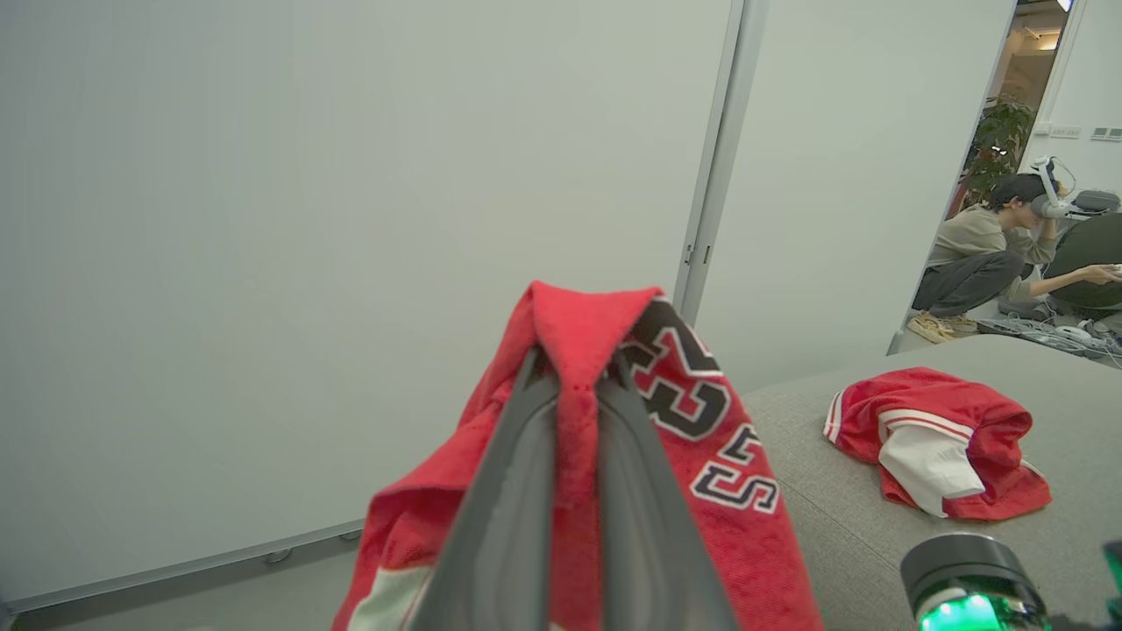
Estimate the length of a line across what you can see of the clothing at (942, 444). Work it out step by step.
Physical size ≈ 13.1 cm
Edges: (923, 510), (962, 379)
Apparent size = √((962 − 923)² + (510 − 379)²) = 137 px
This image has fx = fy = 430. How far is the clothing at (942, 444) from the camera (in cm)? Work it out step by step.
Depth = focal length × physical size / apparent size = 430 × 13.1 / 137 = 41.1 cm
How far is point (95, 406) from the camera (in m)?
0.423
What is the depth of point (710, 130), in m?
0.705
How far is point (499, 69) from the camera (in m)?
0.507
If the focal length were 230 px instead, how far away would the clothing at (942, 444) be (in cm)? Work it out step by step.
Depth = focal length × physical size / apparent size = 230 × 13.1 / 137 = 22.0 cm
